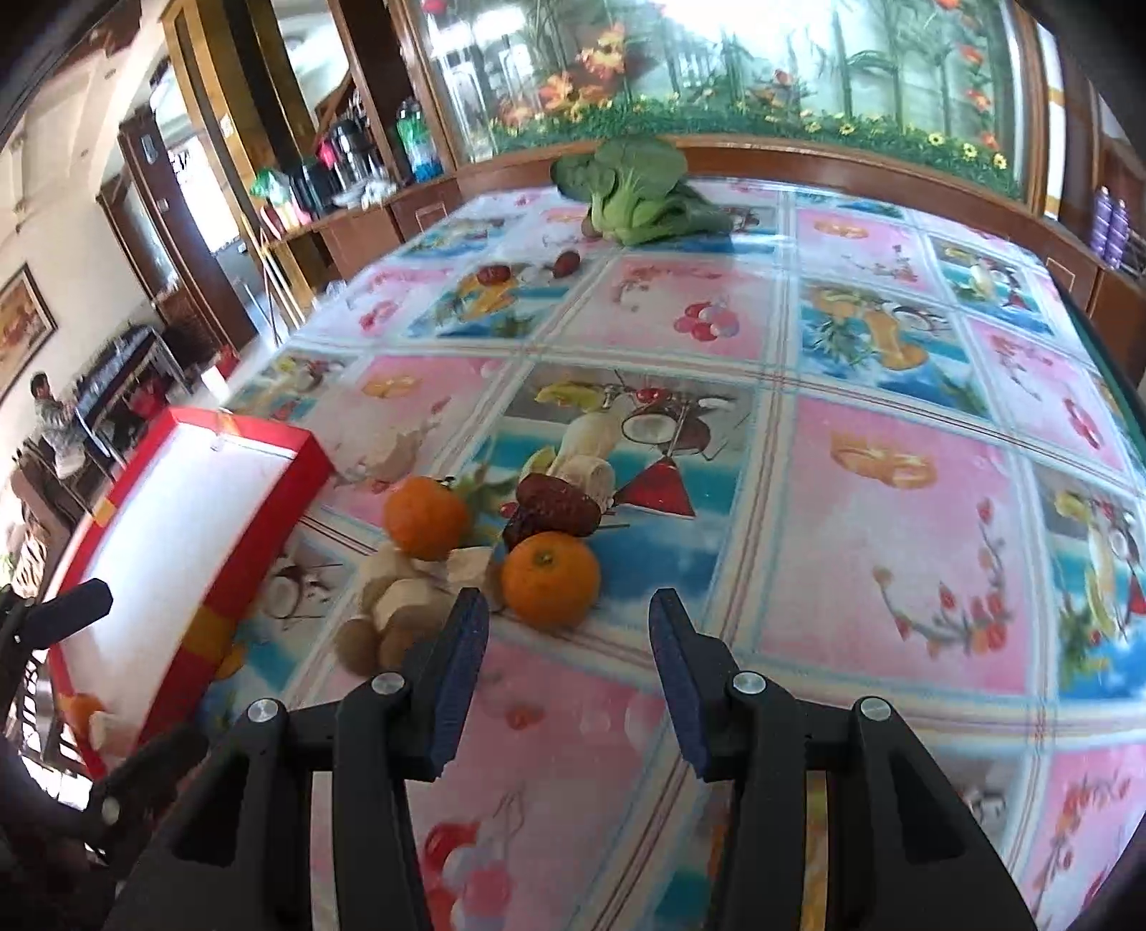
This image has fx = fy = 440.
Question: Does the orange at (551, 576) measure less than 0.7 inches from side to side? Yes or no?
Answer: No

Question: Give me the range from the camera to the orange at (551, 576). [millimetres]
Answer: 133 millimetres

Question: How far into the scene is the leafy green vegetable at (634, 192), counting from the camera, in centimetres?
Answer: 29.9 centimetres

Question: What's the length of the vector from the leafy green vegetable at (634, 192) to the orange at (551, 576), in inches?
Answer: 12.6 inches

